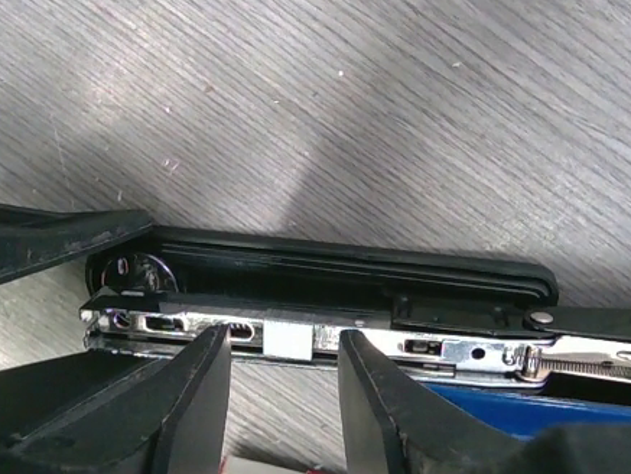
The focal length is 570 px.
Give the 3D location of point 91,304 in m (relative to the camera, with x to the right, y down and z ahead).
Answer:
(-0.069, 0.021, 0.171)

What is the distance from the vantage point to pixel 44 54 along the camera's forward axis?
0.599 feet

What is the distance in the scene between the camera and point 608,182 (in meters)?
0.168

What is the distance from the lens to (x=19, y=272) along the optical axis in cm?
14.4

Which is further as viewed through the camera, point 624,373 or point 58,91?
point 58,91

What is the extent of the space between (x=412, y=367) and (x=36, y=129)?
0.147 metres

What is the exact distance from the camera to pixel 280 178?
18.3 centimetres

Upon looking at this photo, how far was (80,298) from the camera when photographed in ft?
0.692

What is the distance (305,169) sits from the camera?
0.594 feet

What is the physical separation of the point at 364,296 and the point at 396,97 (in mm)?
62

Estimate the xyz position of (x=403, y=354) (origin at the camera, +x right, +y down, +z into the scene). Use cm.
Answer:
(2.6, 3.5, 16.7)

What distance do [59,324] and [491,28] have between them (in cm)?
18.3

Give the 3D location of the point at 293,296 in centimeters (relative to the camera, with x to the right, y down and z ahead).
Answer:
(-0.7, 2.0, 18.6)

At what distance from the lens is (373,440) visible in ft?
0.272

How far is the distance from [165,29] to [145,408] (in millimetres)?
126

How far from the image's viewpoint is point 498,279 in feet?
0.574

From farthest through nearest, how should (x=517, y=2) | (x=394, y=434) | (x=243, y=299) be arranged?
(x=243, y=299), (x=517, y=2), (x=394, y=434)

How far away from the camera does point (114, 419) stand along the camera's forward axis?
0.269ft

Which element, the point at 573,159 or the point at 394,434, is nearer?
the point at 394,434

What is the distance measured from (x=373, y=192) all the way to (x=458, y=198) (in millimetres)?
26

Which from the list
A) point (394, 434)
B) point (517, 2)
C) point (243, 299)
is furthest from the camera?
point (243, 299)

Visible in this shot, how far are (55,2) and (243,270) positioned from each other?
0.336 feet

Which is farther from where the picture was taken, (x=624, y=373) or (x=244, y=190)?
(x=244, y=190)
